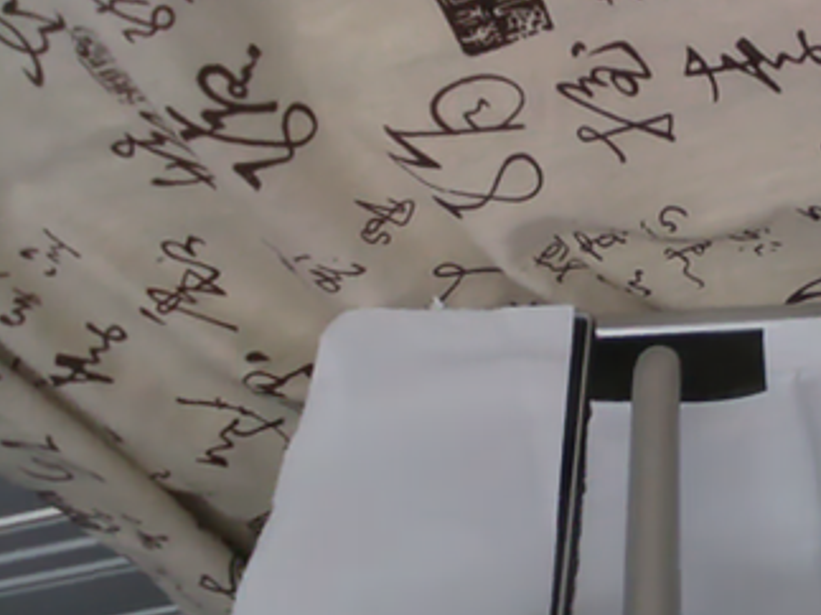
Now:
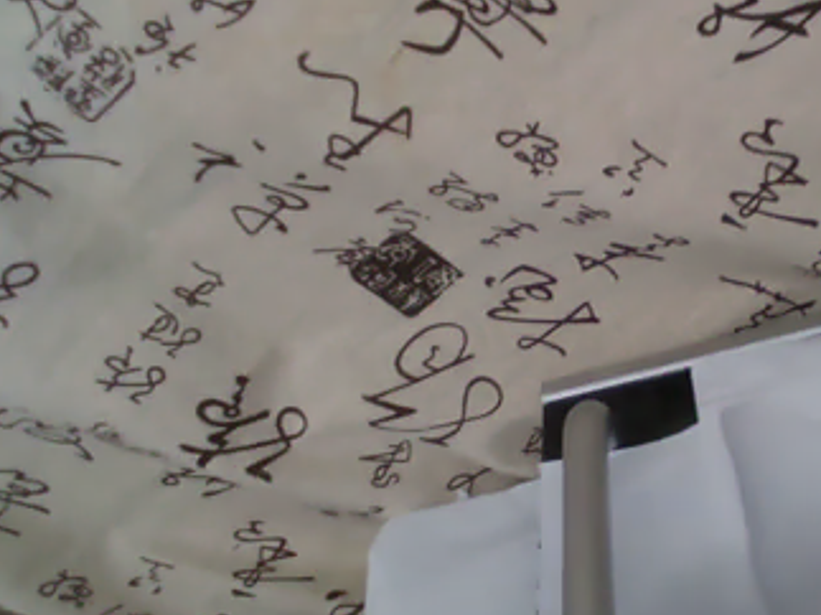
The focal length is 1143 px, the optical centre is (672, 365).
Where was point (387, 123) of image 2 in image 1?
out of view
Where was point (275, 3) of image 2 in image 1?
out of view
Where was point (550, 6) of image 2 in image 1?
out of view
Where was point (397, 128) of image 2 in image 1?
out of view
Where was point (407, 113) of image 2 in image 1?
out of view
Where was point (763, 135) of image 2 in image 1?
out of view
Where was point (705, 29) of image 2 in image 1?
out of view
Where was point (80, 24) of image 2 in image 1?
out of view
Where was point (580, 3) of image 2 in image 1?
out of view
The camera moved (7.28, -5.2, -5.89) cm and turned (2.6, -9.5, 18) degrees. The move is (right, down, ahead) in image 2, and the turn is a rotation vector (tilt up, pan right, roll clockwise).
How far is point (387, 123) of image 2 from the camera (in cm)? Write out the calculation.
In image 1: out of view, so can't triangulate
Depth by eye ≈ 37.1 cm
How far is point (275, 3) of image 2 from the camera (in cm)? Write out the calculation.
In image 1: out of view, so can't triangulate
Depth by eye ≈ 34.2 cm
